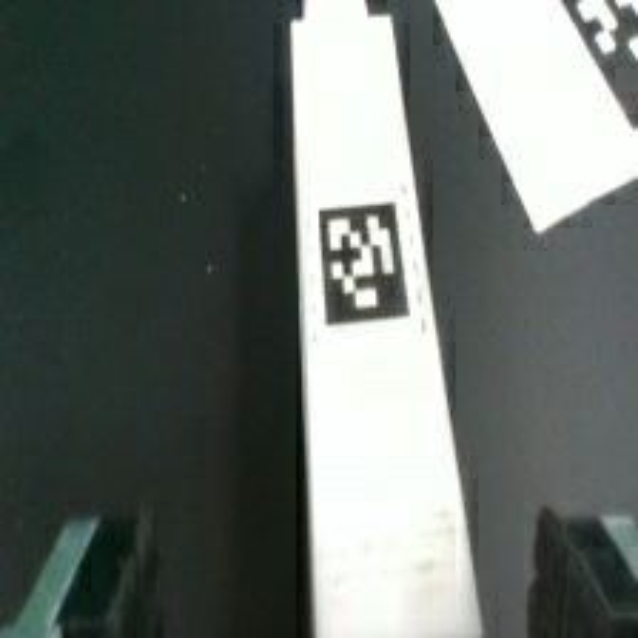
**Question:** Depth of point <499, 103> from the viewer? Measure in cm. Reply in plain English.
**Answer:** Point <499, 103> is at a depth of 17.6 cm.

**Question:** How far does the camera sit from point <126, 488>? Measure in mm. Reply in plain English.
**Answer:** In camera coordinates, point <126, 488> has a depth of 124 mm.

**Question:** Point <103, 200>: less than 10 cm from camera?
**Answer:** no

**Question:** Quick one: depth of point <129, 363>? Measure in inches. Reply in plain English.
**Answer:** Seen from the camera, point <129, 363> lies at a depth of 5.4 in.

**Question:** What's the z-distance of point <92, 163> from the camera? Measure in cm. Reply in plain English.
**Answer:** Point <92, 163> is at a depth of 16.4 cm.

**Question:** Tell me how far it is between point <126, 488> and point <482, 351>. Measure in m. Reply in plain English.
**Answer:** The 3D distance between point <126, 488> and point <482, 351> comes to 0.107 m.

